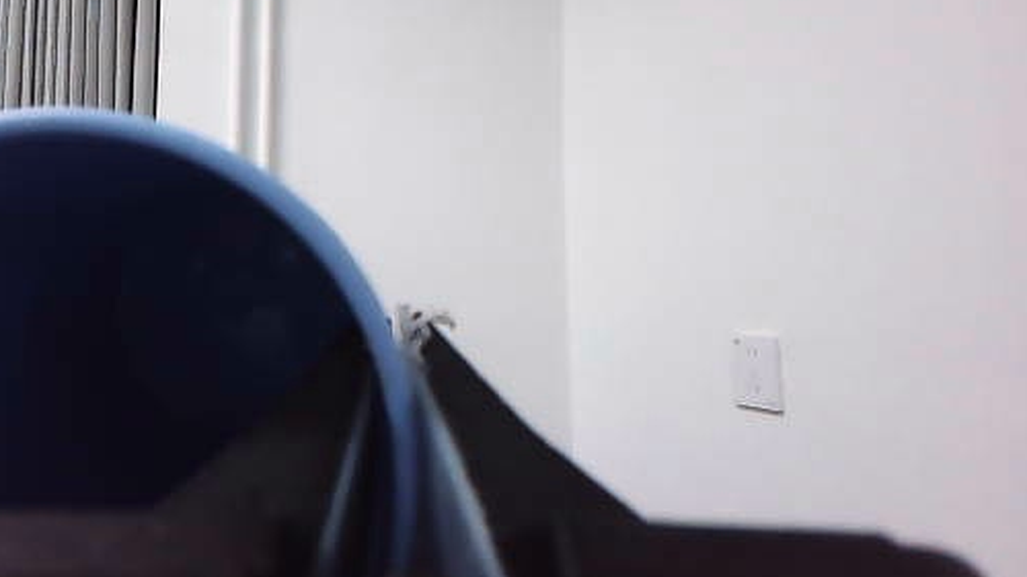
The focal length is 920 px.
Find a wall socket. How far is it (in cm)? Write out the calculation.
Position in the image: (758, 372)
Edge pixels: (757, 331), (757, 413)
Apparent size = 413 - 331 = 82 px
True size ~ 10.7 cm
Depth = focal length * true size / apparent size = 920 * 10.7 / 82 = 120.0 cm
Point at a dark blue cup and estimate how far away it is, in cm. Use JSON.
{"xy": [37, 352], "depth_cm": 16.4}
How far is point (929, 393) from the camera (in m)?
1.02
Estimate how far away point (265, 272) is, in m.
0.19
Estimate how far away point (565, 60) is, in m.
1.67
